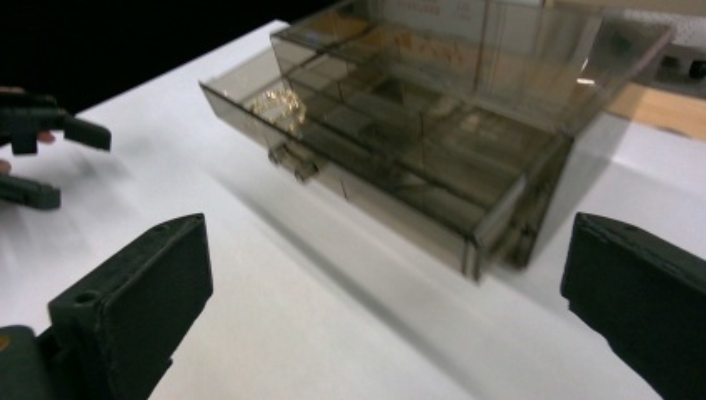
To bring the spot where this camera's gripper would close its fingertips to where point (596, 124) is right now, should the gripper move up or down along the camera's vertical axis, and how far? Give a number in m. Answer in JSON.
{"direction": "up", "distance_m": 0.042}

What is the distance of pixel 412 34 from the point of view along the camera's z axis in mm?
332

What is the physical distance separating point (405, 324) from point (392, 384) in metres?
0.035

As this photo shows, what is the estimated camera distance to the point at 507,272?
0.756 feet

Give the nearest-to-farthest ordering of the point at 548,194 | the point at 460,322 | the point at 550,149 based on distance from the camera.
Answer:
the point at 550,149
the point at 548,194
the point at 460,322

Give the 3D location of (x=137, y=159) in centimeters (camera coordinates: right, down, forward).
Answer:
(-22.7, -4.3, 38.1)

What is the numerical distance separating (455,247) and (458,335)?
3.49 inches

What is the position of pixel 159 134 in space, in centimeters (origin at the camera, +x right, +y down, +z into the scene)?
(-21.9, -7.4, 40.8)

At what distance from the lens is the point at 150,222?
0.310 meters

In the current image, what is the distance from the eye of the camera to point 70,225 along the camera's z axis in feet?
1.056

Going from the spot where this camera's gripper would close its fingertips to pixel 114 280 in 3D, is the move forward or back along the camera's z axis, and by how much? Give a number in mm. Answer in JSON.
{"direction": "back", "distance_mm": 51}

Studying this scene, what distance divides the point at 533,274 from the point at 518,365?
0.060 m

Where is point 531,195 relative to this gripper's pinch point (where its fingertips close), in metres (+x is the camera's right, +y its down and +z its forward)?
(0.078, -0.008, 0.063)

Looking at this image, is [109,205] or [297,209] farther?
[109,205]

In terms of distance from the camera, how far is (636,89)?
0.205m

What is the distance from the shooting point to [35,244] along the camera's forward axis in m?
0.311

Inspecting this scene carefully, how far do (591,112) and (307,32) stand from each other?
223 mm

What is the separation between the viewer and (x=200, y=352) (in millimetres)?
222

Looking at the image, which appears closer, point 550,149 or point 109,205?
point 550,149

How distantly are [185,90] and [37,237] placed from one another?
0.244 m

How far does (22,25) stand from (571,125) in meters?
0.821

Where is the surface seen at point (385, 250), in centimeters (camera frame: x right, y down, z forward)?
(2.3, 3.6, 25.5)

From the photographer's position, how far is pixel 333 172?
0.183 metres

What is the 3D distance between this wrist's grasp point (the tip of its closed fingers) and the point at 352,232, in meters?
0.160

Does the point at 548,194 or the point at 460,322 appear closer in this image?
the point at 548,194

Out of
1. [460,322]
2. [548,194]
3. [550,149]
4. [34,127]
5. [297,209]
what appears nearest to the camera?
[550,149]

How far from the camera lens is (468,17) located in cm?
29.5
